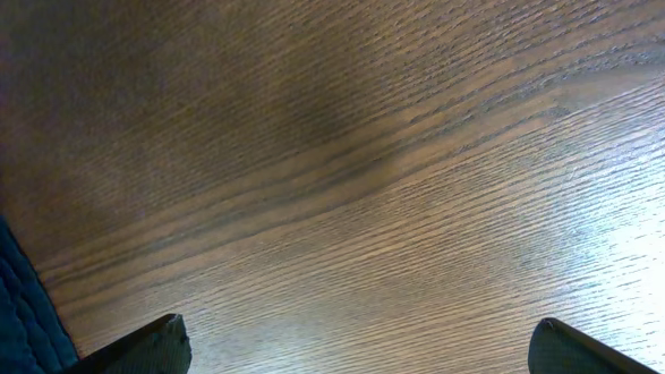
Question: Lateral offset, tool tip to the navy garment near (20, 309)? Tell me briefly.
Answer: Close to 8.4 inches to the left.

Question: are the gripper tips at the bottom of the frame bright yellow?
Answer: No, the gripper tips are black.

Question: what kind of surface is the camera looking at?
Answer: It's a brown wooden surface with visible grain.

Question: Guess how far the navy garment near (20, 309) is from the lens. Tell me briefly.
Answer: Roughly 9.0 inches from the viewpoint.

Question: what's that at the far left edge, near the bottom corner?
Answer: dark blue fabric with stitching

